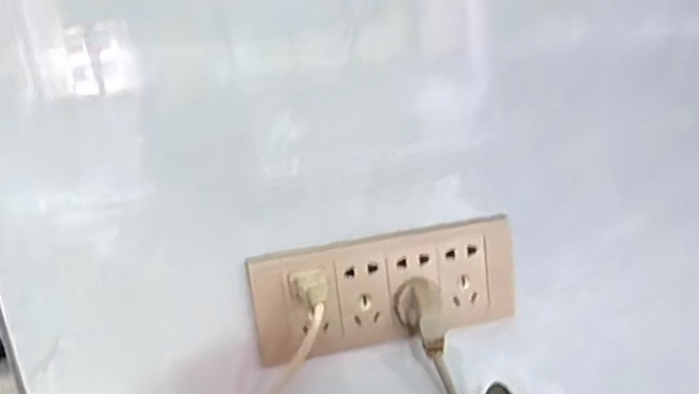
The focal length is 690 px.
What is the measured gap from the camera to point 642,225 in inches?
22.33

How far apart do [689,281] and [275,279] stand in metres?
0.350

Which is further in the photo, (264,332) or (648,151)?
(648,151)

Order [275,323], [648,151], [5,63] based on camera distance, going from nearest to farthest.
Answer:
1. [5,63]
2. [275,323]
3. [648,151]

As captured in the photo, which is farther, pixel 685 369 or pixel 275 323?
pixel 685 369

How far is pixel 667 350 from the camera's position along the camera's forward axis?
0.575 metres

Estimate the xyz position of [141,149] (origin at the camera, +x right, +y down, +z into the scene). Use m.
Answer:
(-0.131, -0.027, 0.450)

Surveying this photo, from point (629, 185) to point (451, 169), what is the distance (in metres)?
0.162

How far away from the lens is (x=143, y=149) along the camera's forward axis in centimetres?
45.0

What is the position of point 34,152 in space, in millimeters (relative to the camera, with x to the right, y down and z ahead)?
(-190, -24, 434)

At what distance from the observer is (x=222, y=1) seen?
449mm

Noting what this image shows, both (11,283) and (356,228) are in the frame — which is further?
(356,228)

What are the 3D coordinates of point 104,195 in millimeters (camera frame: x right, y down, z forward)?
(-155, 1, 449)

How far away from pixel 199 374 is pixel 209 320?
40 millimetres

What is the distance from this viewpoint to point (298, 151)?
0.476 metres

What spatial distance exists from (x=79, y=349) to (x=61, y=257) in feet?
0.205

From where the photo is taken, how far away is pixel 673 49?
0.539 meters

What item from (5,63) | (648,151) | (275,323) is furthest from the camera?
(648,151)

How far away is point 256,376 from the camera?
47.8 centimetres

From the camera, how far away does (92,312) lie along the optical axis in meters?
0.452

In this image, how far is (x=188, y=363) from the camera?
472mm

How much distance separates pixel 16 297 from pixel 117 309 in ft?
0.197

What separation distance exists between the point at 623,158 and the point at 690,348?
0.568 ft
